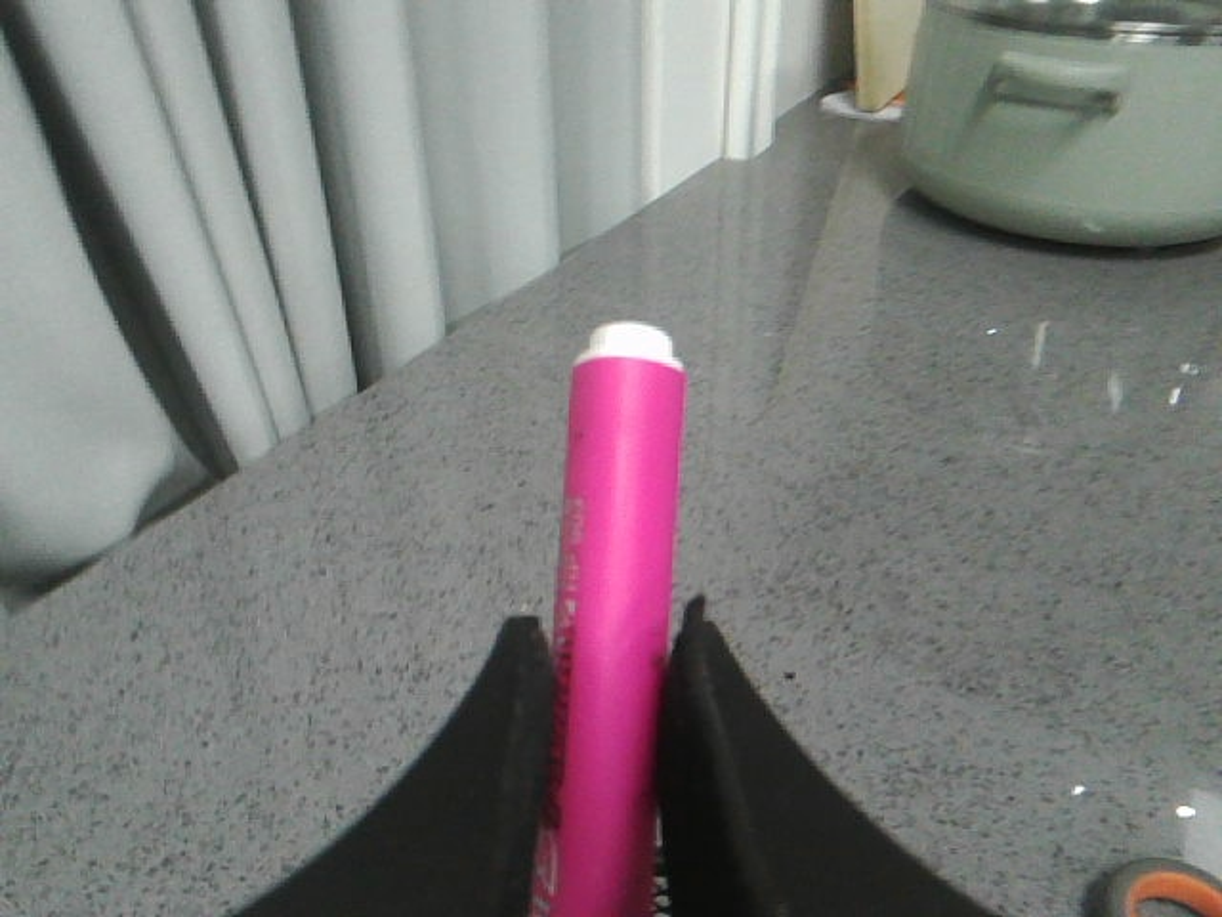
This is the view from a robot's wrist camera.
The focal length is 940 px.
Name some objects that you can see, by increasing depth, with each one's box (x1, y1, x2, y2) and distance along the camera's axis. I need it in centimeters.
- gray curtain: [0, 0, 821, 596], 40.0 cm
- green cooking pot: [903, 0, 1222, 246], 53.0 cm

